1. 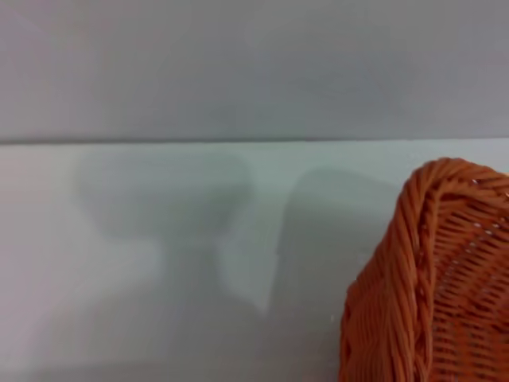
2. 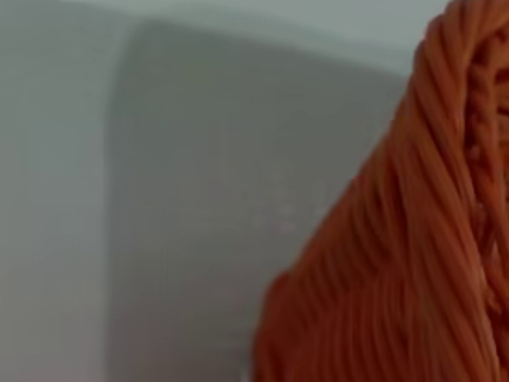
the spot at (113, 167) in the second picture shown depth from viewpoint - 270 mm
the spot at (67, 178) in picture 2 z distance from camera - 262 mm
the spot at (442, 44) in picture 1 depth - 288 mm
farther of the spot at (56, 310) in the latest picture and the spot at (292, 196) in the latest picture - The spot at (292, 196) in the latest picture
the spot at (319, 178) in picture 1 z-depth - 348 mm
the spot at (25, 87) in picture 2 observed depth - 262 mm
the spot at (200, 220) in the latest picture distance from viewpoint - 280 mm
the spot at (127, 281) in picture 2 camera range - 263 mm
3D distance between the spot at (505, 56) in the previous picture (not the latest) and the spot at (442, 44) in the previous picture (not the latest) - 43 mm
